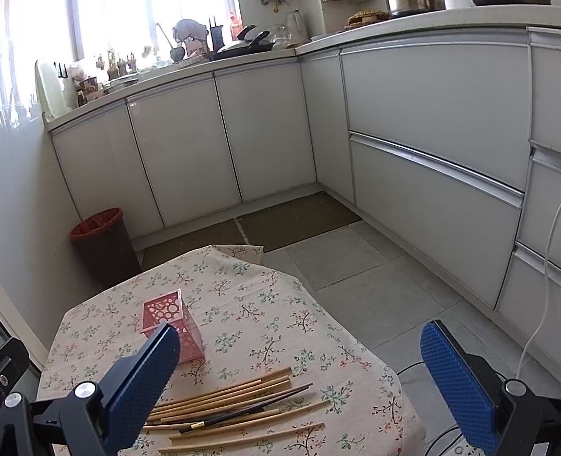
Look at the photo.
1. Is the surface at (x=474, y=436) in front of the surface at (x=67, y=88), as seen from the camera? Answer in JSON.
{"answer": true}
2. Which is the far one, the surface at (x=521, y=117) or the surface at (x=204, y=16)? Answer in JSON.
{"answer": "surface at (x=204, y=16)"}
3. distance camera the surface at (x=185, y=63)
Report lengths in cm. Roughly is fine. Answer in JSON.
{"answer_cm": 149}
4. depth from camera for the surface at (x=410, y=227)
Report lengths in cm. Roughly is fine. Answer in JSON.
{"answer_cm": 88}
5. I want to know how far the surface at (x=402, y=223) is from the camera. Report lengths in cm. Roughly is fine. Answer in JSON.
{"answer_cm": 92}
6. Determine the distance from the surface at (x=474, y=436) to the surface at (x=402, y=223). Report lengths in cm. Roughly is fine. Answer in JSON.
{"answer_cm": 93}
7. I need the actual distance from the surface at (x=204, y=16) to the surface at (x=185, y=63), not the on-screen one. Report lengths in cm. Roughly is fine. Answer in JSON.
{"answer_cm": 41}
